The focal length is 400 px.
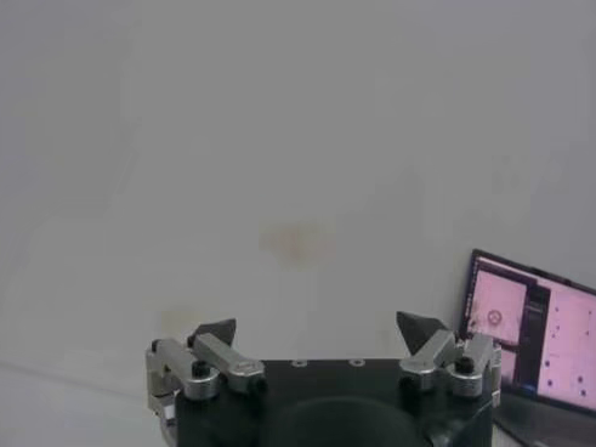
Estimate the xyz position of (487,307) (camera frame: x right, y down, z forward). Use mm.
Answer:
(356, 158, 743)

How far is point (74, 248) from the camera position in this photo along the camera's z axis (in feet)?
2.113

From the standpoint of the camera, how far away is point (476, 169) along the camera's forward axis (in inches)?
30.37

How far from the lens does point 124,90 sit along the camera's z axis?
0.669 metres

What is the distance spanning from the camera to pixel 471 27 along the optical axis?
30.34 inches

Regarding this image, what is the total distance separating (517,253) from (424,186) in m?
0.239

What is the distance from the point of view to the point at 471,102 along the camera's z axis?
2.528 ft

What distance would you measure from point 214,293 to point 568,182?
0.738 metres

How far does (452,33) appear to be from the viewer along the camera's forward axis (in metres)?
0.763

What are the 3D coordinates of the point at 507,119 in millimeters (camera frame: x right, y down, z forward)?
(414, -204, 785)

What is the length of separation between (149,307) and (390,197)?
1.517ft

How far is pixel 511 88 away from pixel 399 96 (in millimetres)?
240

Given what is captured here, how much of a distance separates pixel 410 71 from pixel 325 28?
17.5 centimetres

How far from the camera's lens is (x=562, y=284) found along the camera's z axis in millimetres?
787

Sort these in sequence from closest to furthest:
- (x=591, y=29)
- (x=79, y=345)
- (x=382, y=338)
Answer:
(x=79, y=345) < (x=382, y=338) < (x=591, y=29)

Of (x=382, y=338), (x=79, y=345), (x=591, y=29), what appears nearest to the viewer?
(x=79, y=345)

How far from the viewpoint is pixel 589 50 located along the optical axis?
0.823 m

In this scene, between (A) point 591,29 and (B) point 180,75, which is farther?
(A) point 591,29

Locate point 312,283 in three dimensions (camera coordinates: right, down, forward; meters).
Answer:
(0.026, 0.107, 0.710)

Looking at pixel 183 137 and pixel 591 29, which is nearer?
pixel 183 137

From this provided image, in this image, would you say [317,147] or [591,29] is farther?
[591,29]

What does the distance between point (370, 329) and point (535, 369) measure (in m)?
0.327

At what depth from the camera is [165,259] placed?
2.188 ft
